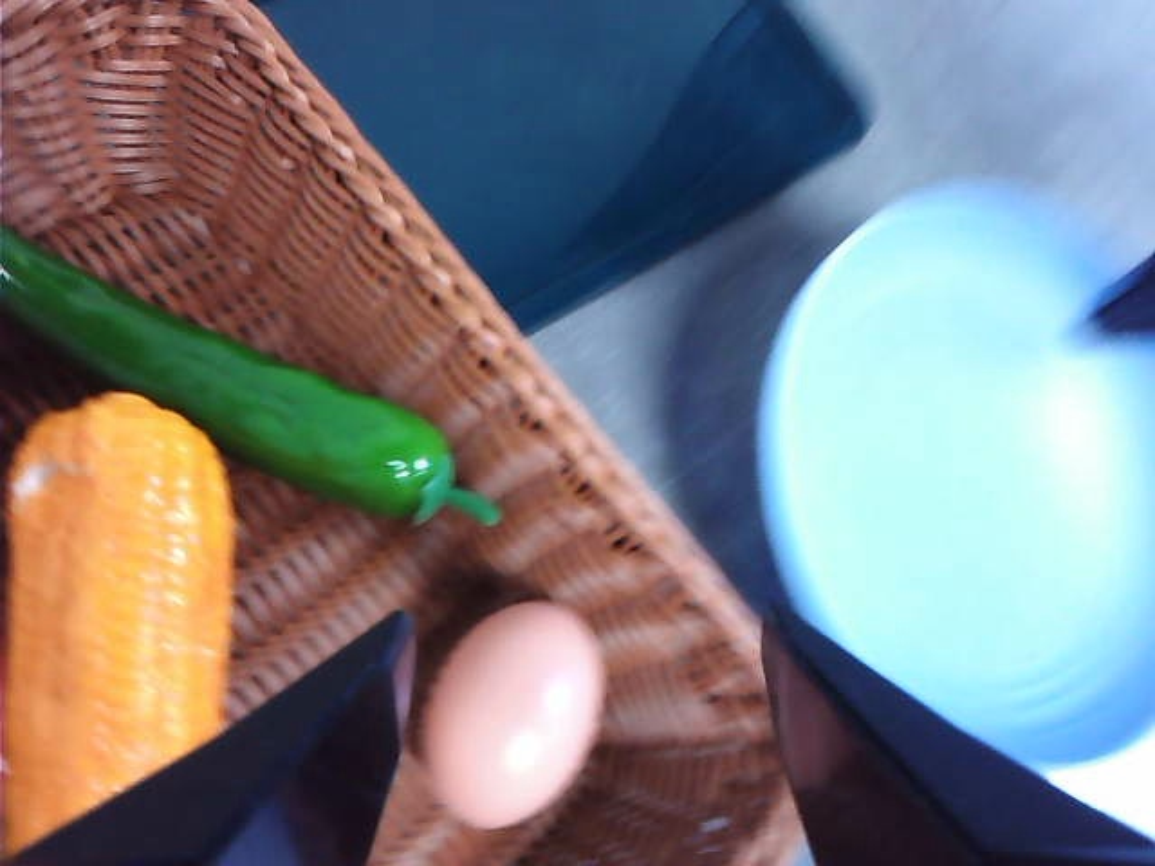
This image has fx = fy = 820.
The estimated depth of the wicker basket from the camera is 253 millimetres.
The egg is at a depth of 210 millimetres.
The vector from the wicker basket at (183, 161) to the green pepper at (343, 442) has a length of 109 millimetres.
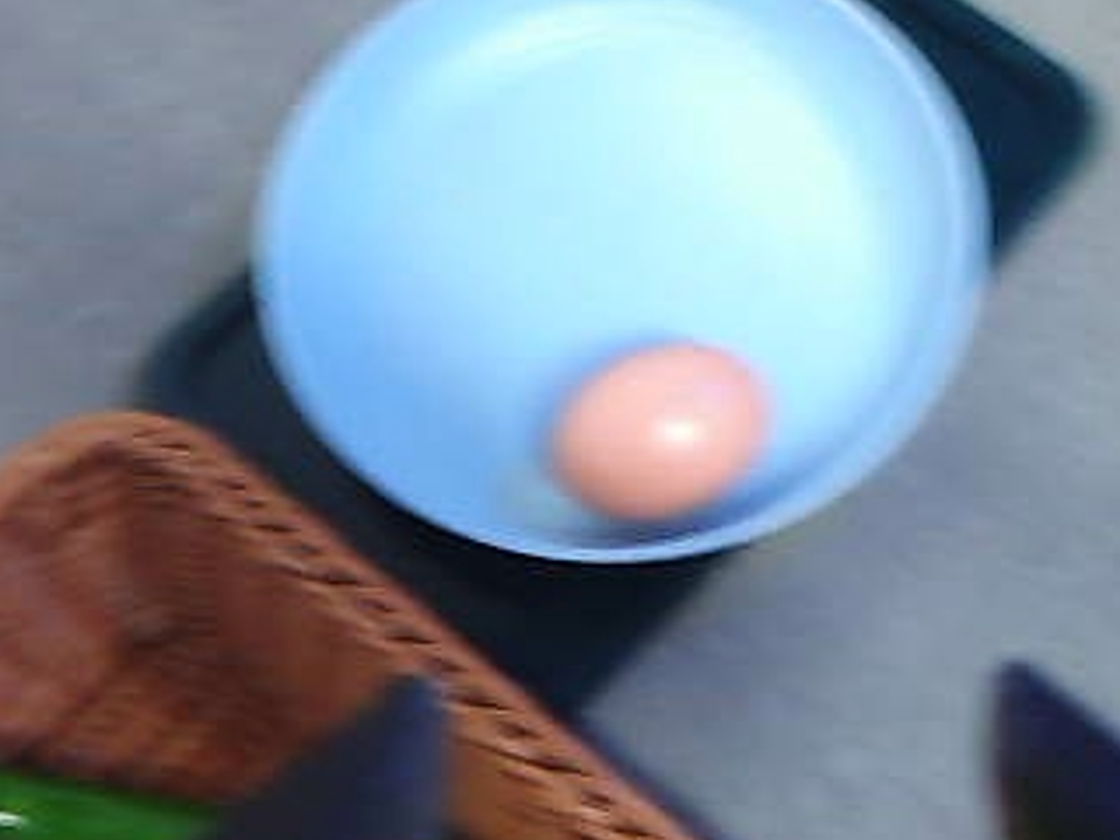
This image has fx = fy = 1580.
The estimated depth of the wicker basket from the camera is 421 millimetres.
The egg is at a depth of 413 millimetres.
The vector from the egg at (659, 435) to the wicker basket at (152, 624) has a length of 143 millimetres.
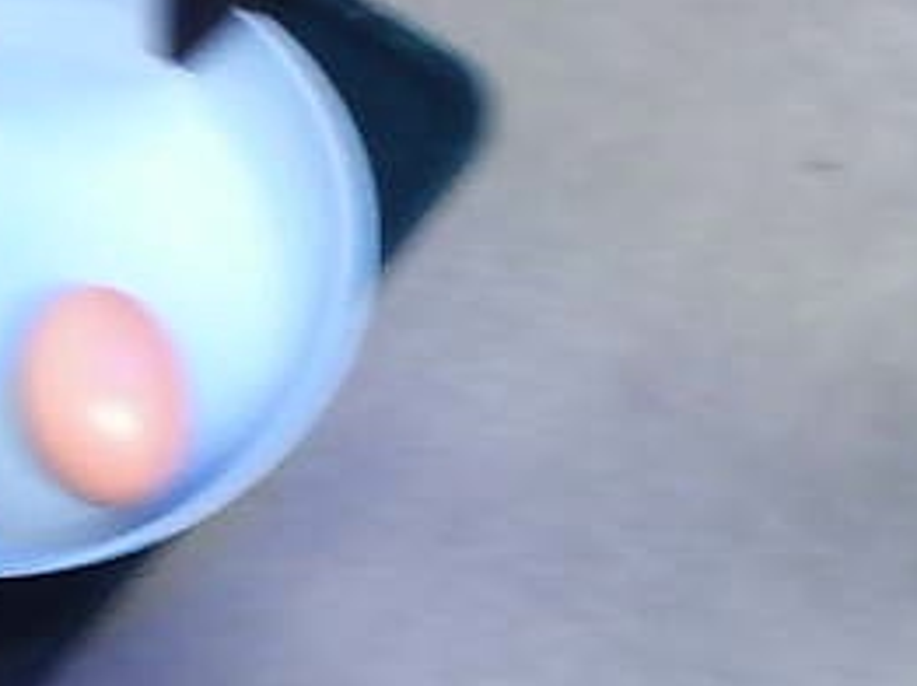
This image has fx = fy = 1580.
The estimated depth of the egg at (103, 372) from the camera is 423 millimetres.
